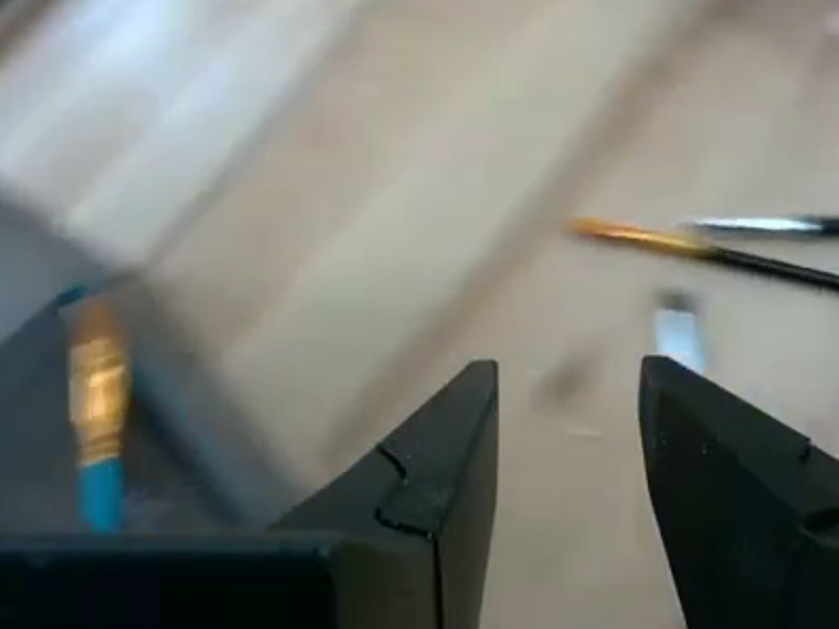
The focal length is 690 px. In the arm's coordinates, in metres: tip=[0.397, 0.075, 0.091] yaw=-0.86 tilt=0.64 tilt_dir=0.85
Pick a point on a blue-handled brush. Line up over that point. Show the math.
Blue-handled brush: at (96, 434)
Going straight down, the gripper lands at: (576, 422)
Gap right in the image ≈ -0.149 m
Gap up in the image ≈ -0.003 m
Image right, in the arm's axes = (cos(yaw), sin(yaw)) = (cos(-0.86), sin(-0.86)) = (0.652, -0.758)
Image up, in the arm's axes = (-sin(yaw), cos(yaw)) = (0.758, 0.652)
Move = gap right * image right + gap up * image up = -0.149 * (0.652, -0.758) + (-0.003) * (0.758, 0.652) = (-0.099, 0.111) m
Goal = tip + move = (0.397, 0.075) + (-0.099, 0.111) = (0.298, 0.186) m
Distance to move = sqrt((-0.099)^2 + 0.111^2) = 0.149 m
Already lined up (within 0.02 m)? 0.149 >= 0.02, so no
